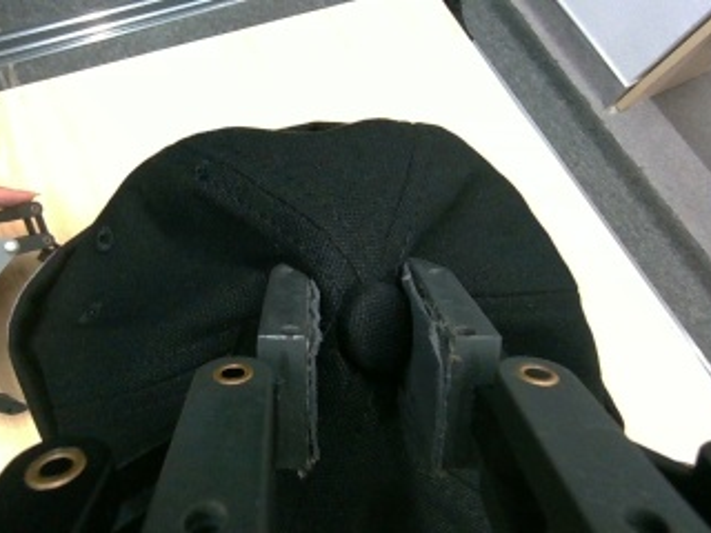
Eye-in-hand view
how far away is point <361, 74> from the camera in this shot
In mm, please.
481 millimeters

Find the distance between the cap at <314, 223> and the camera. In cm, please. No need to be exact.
11 centimeters

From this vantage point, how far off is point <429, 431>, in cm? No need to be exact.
9 centimeters

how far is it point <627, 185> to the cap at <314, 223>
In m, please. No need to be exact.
1.46 meters

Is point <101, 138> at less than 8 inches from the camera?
No

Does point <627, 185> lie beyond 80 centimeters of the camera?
Yes

